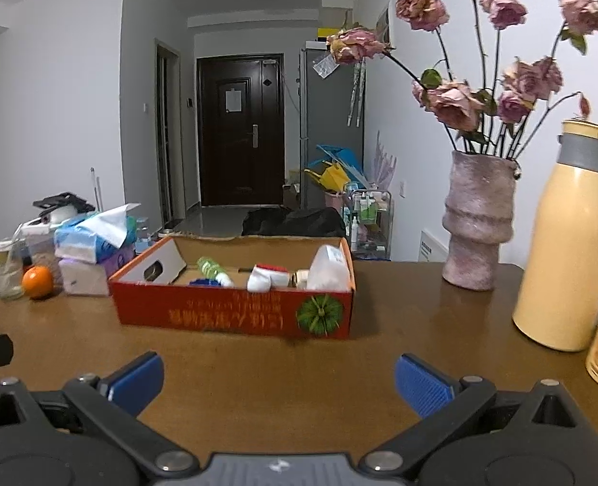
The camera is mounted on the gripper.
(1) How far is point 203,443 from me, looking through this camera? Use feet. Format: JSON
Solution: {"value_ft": 0.9}
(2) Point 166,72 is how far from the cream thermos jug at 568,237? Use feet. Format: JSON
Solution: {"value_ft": 13.9}
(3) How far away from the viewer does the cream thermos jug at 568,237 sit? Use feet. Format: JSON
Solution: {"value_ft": 1.2}
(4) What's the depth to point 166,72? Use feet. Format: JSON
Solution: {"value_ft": 11.8}
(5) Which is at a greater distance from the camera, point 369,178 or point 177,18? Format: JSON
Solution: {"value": "point 177,18"}
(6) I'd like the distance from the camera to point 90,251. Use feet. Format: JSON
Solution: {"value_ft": 1.7}
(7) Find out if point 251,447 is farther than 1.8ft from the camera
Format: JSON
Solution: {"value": false}
